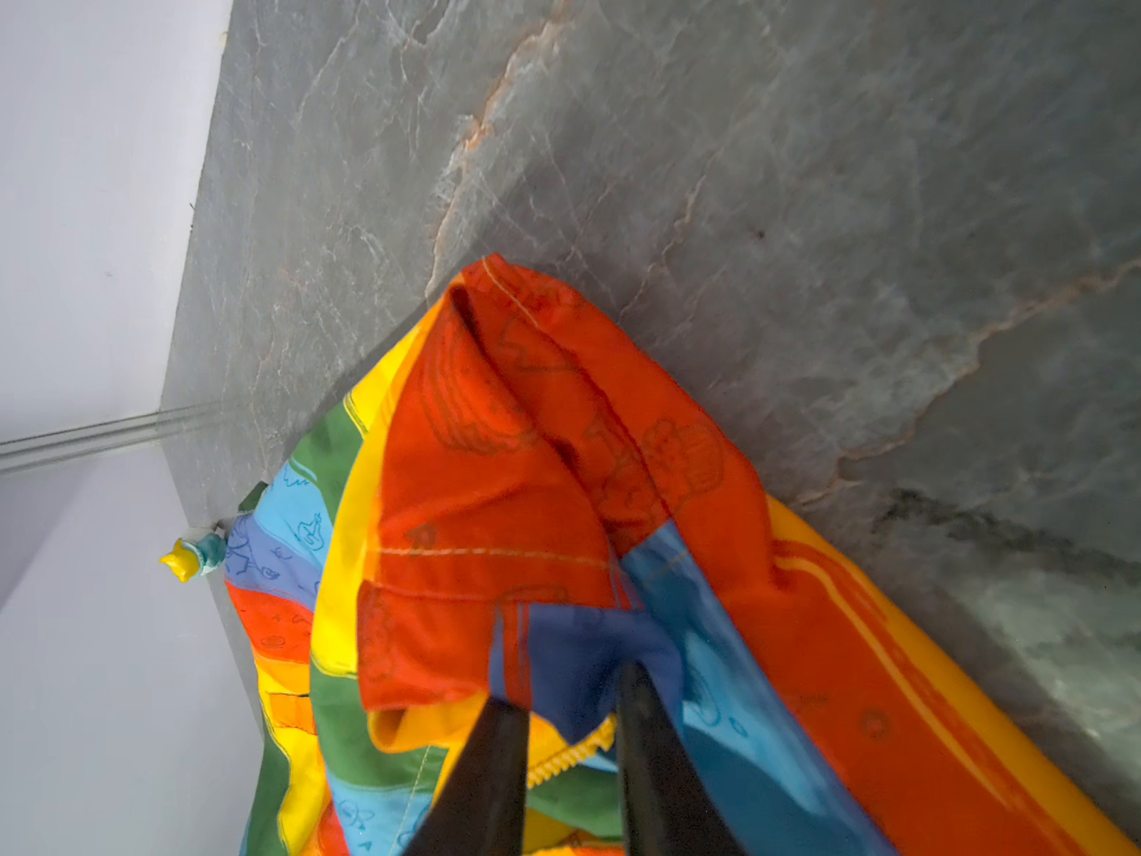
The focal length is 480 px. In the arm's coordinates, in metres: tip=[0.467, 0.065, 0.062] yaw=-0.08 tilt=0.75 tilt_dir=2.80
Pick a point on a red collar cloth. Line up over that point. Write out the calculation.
Red collar cloth: pixel (508, 460)
Spot straight below the gripper: (682, 577)
Error right in the picture ~ -0.024 m
Error up in the picture ~ 0.036 m
Picture right, in the arm's axes = (cos(yaw), sin(yaw)) = (cos(-0.08), sin(-0.08)) = (0.997, -0.080)
Picture up, in the arm's axes = (-sin(yaw), cos(yaw)) = (0.080, 0.997)
Move = error right * picture right + error up * picture up = -0.024 * (0.997, -0.080) + 0.036 * (0.080, 0.997) = (-0.021, 0.038) m
Goal = tip + move = (0.467, 0.065) + (-0.021, 0.038) = (0.446, 0.103) m
Length of the move = sqrt((-0.021)**2 + 0.038**2) = 0.043 m
Lined up to begin with (within 0.02 m)? 0.043 >= 0.02, so no
